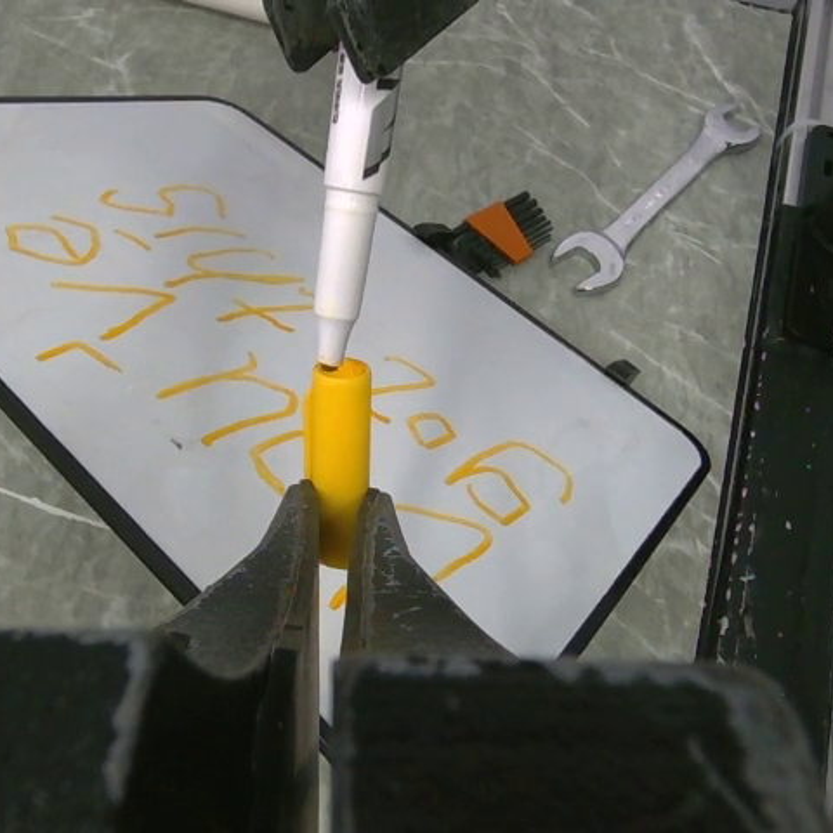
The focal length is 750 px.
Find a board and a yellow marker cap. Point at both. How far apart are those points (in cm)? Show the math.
Board: at (87, 229), depth ≈ 35.5 cm
Yellow marker cap: at (337, 403), depth ≈ 13.5 cm
Gap across the image ≈ 15.8 cm
Depth gap = 35.5 - 13.5 = 22.0 cm
Distance = √(gap across the image² + depth gap²) = √(15.8² + 22.0²) = 27.1 cm
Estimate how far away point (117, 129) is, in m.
0.443
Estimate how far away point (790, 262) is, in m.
0.514
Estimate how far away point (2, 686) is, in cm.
3.4
